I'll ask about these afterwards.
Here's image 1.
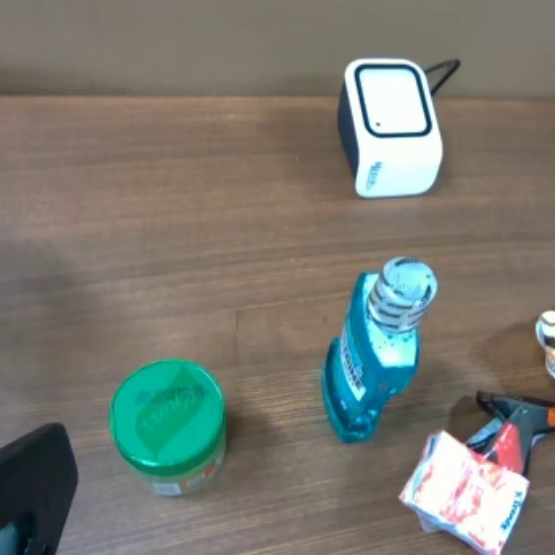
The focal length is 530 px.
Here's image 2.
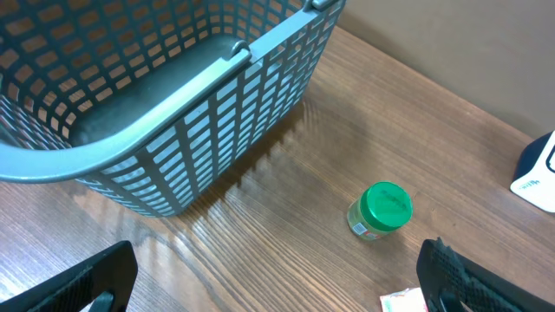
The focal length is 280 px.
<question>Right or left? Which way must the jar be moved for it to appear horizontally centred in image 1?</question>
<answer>Right</answer>
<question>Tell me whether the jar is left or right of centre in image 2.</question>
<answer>Right</answer>
